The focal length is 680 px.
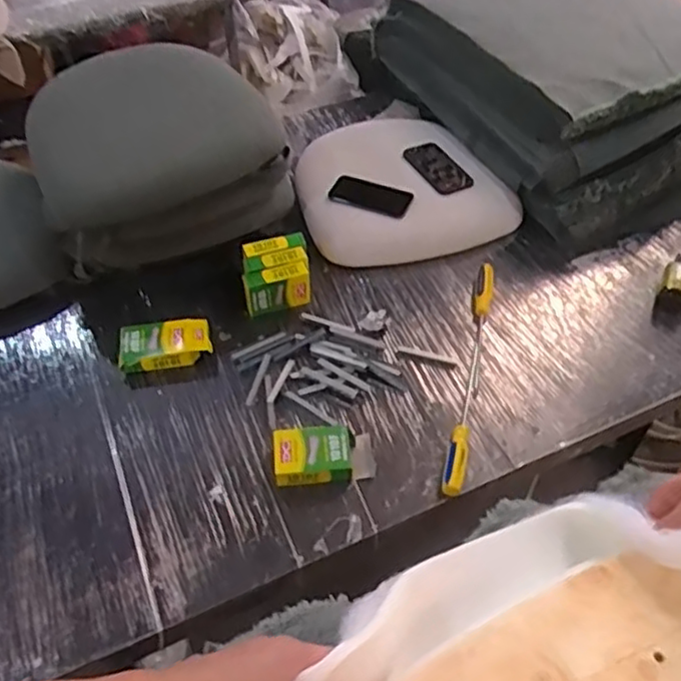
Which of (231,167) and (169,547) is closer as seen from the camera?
(169,547)

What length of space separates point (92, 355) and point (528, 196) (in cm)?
87.8

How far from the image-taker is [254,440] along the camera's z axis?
1.049 meters

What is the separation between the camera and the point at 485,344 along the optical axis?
46.03 inches

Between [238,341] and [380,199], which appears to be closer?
[238,341]

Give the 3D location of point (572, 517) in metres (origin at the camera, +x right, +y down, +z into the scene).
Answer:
(0.203, 0.155, 0.597)

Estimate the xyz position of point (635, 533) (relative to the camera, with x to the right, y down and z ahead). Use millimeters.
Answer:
(240, 157, 554)

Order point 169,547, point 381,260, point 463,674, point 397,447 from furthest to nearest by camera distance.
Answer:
point 381,260 → point 397,447 → point 169,547 → point 463,674

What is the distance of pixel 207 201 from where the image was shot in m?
1.240

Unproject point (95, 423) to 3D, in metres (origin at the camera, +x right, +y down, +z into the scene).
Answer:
(-0.401, 0.135, 1.116)

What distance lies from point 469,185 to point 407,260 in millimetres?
215

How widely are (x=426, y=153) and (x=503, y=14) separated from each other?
0.323 m

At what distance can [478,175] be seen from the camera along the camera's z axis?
1385 mm

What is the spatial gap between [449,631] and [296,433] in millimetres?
514

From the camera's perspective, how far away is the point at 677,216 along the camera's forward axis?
1.429 metres

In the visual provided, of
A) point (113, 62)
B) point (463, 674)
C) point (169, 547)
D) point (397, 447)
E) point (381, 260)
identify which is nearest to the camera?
point (463, 674)

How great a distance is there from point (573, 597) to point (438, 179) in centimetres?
101.3

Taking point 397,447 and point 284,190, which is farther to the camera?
point 284,190

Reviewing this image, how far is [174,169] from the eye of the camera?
117.8 centimetres

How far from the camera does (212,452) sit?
104.2 centimetres

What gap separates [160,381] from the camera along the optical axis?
3.767ft

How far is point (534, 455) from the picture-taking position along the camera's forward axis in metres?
1.027

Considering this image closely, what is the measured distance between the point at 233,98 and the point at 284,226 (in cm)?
27.2
